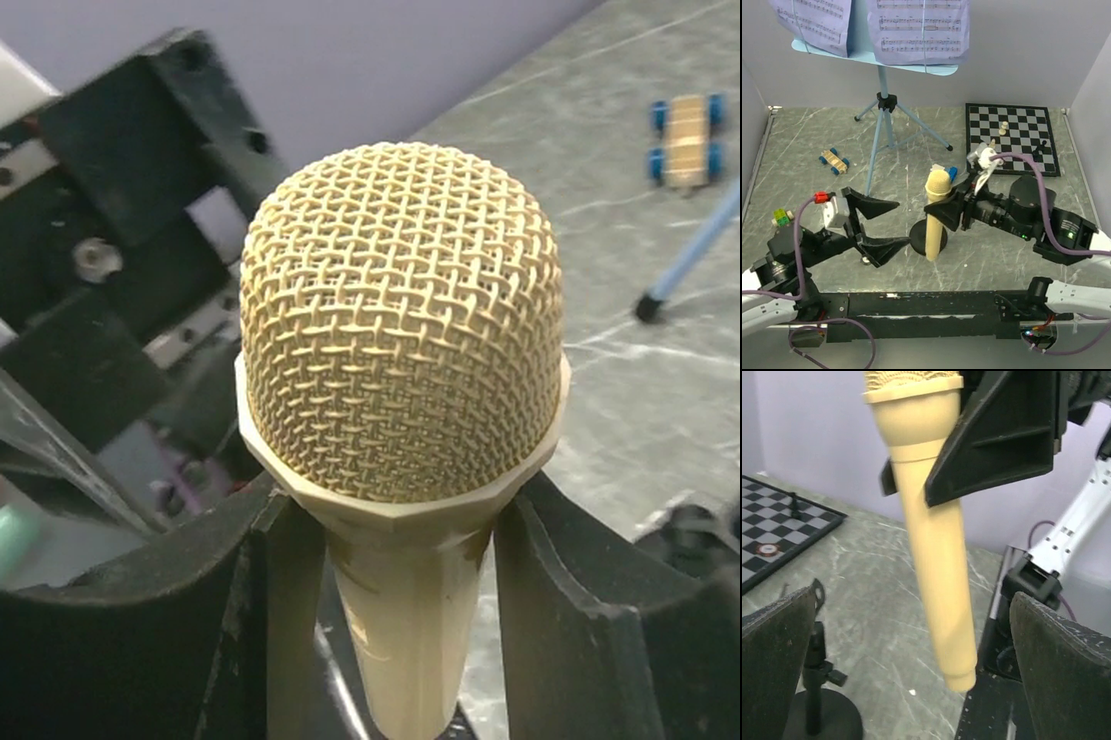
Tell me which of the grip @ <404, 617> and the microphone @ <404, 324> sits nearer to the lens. Looks like the microphone.
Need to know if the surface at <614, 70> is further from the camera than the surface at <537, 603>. yes
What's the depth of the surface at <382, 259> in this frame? 3 inches, roughly.
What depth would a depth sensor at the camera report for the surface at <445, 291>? 3 inches.
